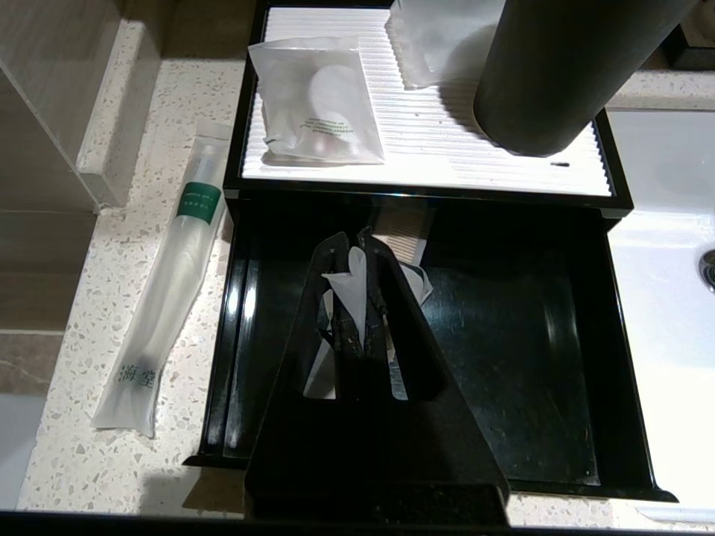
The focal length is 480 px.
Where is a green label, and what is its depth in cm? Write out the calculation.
Position in the image: (199, 202)
Edge pixels: (180, 196), (216, 205)
Size in the image = sqrt((216 - 180)^2 + (205 - 196)^2) = 37 px
Physical size: about 2.4 cm
Depth = focal length * physical size / size in the image = 480 * 2.4 / 37 = 31.1 cm
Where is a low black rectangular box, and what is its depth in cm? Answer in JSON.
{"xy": [504, 357], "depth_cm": 26.9}
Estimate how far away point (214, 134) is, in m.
0.351
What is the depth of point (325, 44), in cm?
30.1
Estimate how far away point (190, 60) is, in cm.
40.1
